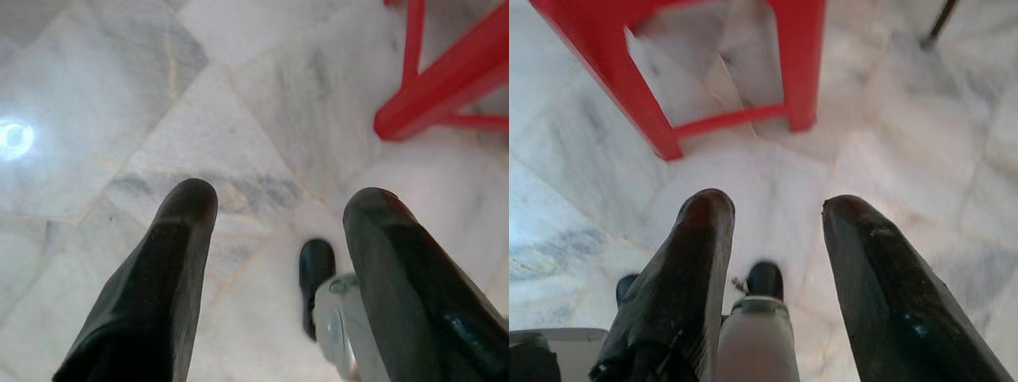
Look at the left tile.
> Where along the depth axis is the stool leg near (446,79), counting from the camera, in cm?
About 45.4 cm.
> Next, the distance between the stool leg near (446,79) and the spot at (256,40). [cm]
Estimated: 39.0 cm.
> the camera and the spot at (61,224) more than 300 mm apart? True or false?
true
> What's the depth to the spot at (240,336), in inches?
About 25.0 in.
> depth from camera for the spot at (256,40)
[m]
I'd say 0.685 m.
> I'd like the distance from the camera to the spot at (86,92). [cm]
The spot at (86,92) sits about 68.8 cm away.
